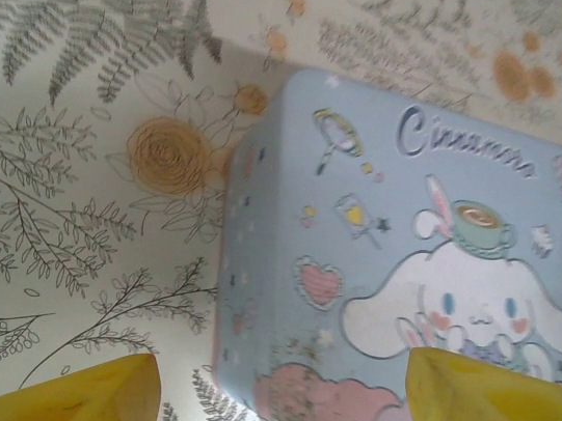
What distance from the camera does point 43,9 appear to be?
18.7 cm

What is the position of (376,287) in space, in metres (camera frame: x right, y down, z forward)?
(0.033, 0.027, 0.140)

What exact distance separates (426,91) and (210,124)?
0.16m

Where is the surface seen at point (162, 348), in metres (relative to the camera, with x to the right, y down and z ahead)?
(-0.052, 0.061, 0.175)

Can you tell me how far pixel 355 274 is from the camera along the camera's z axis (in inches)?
5.41

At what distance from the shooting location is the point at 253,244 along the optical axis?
0.15 metres

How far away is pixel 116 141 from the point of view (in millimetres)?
188

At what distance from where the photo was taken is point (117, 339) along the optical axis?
0.17 m

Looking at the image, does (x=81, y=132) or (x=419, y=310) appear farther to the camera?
(x=81, y=132)

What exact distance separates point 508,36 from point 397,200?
0.936 feet

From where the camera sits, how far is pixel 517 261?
173mm

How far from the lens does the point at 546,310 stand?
6.89 inches

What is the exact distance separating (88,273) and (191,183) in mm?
62

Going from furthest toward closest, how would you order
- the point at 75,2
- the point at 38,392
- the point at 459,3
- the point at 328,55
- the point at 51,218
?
the point at 459,3 > the point at 328,55 > the point at 75,2 > the point at 51,218 > the point at 38,392

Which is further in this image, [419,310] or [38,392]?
[419,310]

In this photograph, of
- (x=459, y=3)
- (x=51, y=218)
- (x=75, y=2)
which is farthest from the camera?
(x=459, y=3)

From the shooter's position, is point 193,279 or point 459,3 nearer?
point 193,279

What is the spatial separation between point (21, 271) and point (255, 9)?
186 millimetres

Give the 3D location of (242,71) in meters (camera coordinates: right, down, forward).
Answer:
(-0.021, -0.077, 0.226)

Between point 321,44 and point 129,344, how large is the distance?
20.3cm

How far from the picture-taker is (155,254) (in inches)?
7.20

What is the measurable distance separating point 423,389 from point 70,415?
0.227ft

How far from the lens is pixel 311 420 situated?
4.68 inches
